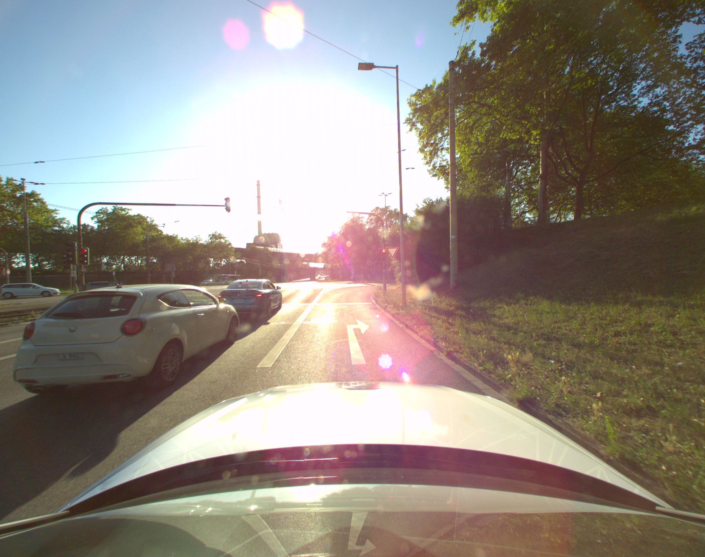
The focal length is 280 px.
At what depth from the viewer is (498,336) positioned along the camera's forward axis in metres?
5.65

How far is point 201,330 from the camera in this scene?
496 cm

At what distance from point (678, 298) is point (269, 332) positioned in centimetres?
904

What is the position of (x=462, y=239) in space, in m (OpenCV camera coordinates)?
(7.09, -2.46, 17.57)

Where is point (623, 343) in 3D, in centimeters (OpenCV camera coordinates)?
(436, 104, 440)

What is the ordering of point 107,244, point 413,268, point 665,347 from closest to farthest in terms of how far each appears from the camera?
point 665,347 → point 413,268 → point 107,244

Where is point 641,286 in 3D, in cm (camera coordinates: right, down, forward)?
(675, 18, 639)

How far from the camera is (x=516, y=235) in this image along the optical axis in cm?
1901

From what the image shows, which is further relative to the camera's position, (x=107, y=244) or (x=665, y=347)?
(x=107, y=244)

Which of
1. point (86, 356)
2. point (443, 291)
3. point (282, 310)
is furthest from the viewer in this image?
point (443, 291)

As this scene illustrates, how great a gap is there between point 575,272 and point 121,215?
3151 inches

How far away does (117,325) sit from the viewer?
353 centimetres

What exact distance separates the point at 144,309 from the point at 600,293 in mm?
9440

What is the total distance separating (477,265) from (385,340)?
12089 mm

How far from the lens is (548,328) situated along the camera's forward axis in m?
5.80

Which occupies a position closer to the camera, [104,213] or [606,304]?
[606,304]

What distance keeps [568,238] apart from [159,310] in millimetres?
16296

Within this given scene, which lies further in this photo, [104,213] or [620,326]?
[104,213]

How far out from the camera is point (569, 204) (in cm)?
3538

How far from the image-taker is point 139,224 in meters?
63.5

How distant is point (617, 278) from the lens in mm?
7306

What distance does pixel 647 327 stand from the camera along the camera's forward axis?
465cm

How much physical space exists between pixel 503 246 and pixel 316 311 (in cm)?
1320
